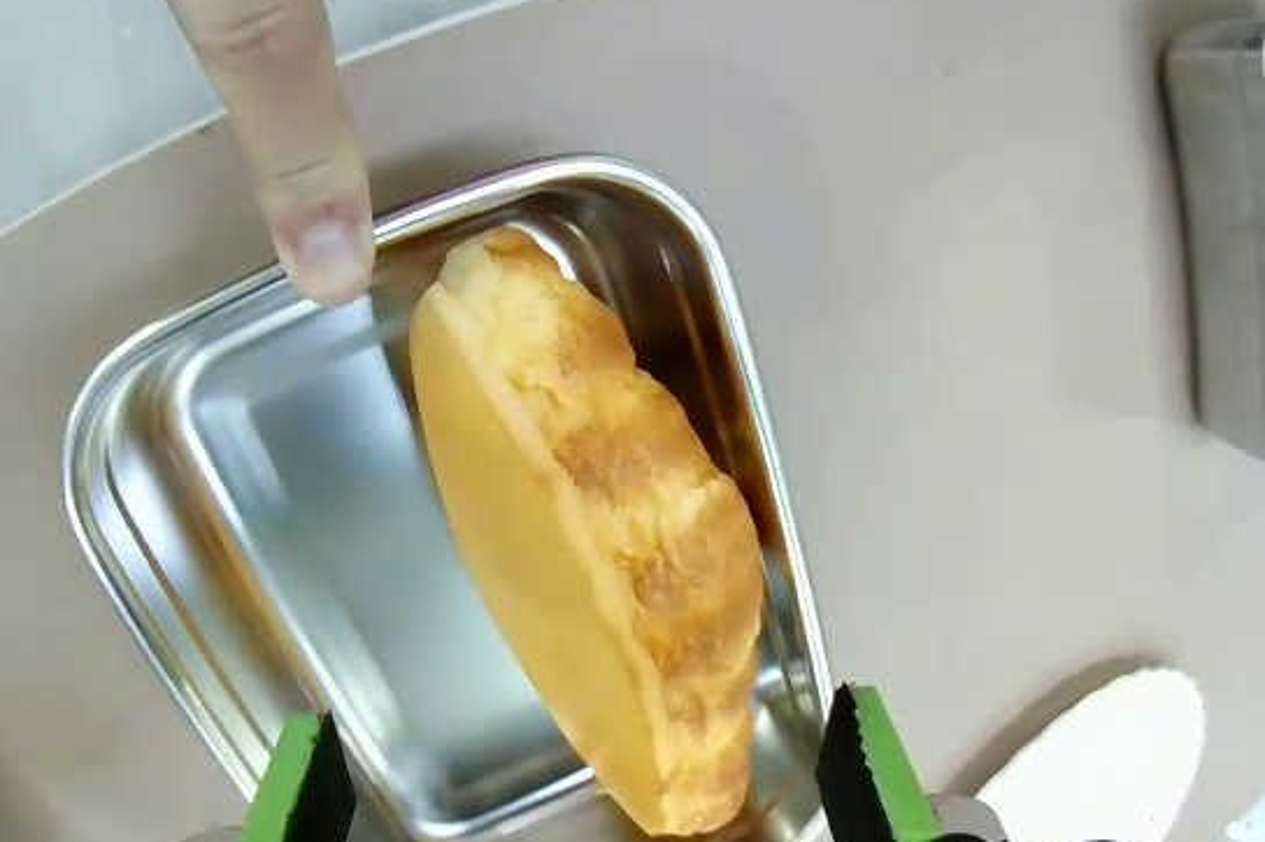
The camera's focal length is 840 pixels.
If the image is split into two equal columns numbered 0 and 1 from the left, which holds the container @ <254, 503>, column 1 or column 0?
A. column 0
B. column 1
A.
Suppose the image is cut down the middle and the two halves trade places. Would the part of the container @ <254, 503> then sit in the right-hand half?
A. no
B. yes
B.
